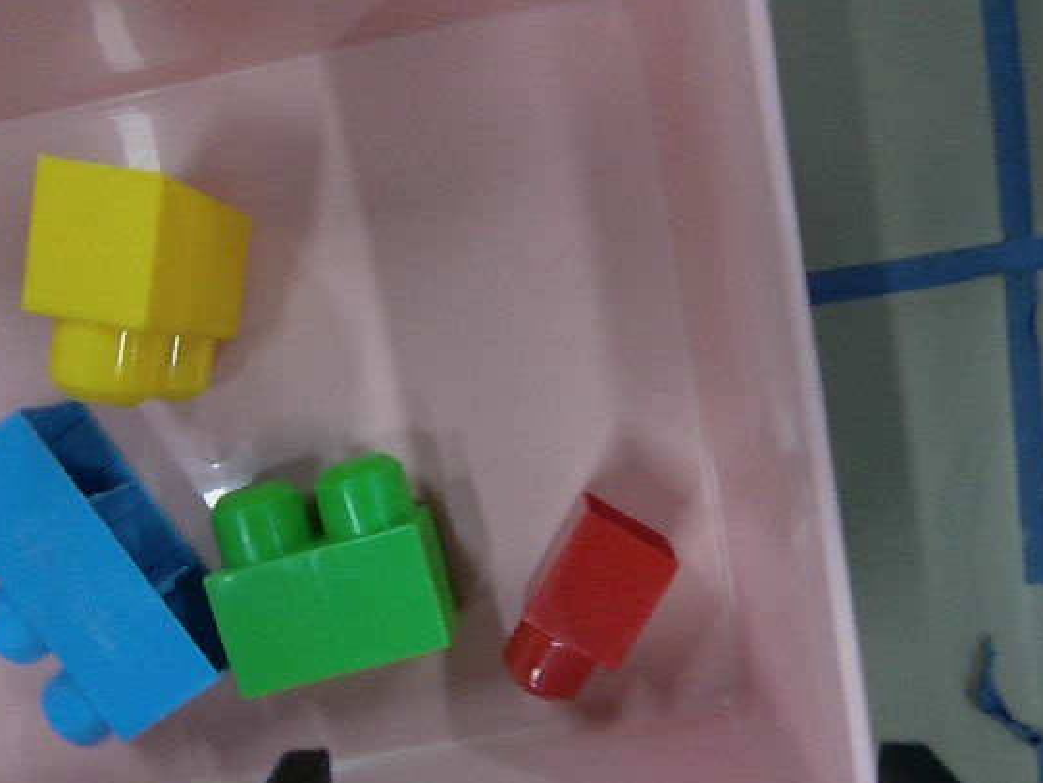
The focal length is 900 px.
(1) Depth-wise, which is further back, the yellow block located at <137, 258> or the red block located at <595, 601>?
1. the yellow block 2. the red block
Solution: 2
